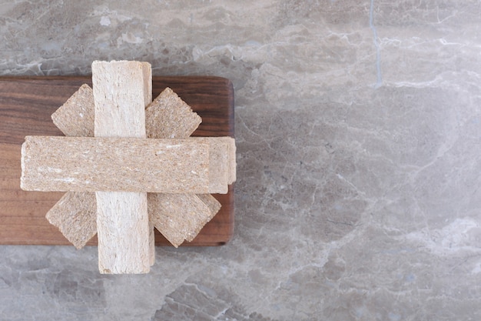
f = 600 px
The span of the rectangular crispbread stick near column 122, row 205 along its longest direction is 5.1 inches.
